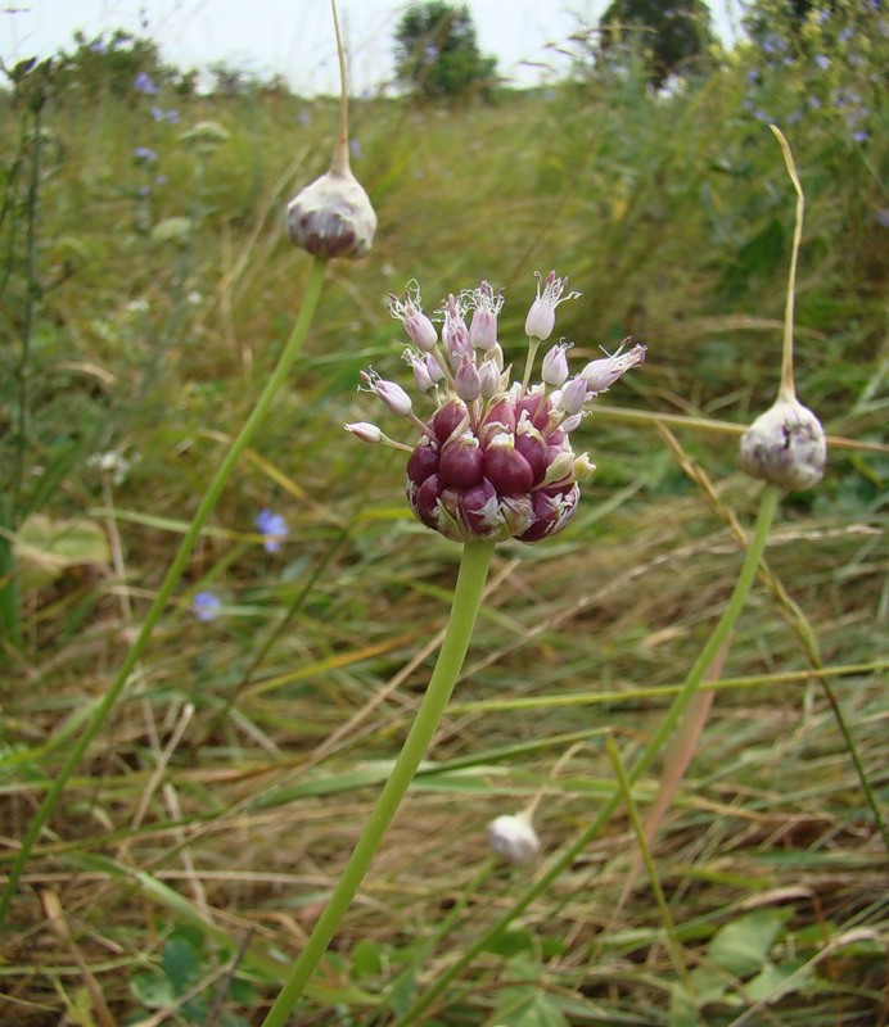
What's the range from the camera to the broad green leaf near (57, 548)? About 0.712 meters.
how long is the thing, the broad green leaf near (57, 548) About 0.045 meters.
